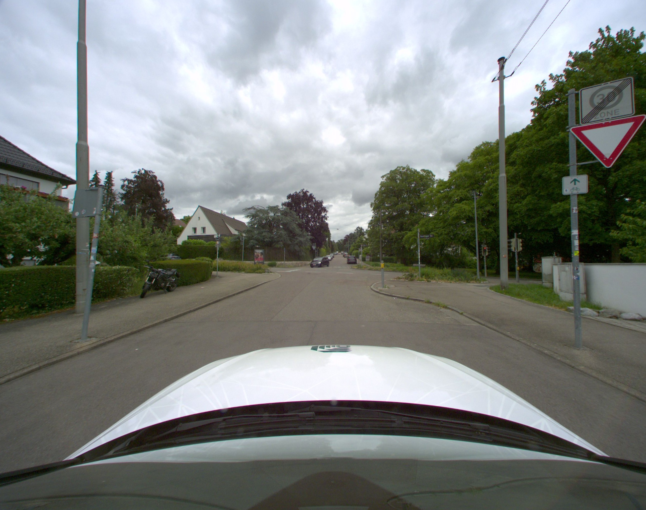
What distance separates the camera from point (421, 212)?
3692 cm

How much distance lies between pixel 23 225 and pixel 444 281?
59.5 ft

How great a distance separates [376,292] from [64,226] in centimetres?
1133

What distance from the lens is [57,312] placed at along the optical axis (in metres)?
6.61

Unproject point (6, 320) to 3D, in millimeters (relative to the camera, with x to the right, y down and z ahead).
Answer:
(-7701, 1583, 5805)

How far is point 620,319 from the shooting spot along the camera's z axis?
5.26 meters

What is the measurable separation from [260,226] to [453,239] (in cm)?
2745

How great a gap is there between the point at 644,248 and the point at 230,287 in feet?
51.6

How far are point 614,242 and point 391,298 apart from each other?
13598 millimetres

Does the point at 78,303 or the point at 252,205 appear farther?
the point at 252,205

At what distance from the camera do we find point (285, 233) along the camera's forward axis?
39153 millimetres

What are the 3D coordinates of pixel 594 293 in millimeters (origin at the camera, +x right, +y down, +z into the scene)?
(7388, 1100, 6681)

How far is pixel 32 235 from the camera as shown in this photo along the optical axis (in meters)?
7.98

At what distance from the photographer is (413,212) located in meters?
40.1

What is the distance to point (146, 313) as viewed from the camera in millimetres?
6350

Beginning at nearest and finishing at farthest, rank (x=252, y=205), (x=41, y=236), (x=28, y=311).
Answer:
(x=28, y=311) < (x=41, y=236) < (x=252, y=205)

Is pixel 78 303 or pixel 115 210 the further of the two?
pixel 115 210

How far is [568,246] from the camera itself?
28.4 meters

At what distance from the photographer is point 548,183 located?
14523 mm

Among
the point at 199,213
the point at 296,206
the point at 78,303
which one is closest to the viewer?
the point at 78,303

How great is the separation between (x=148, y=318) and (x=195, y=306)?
1.51 m

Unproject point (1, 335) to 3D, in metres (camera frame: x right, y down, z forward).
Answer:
(-6.35, 1.56, 4.70)
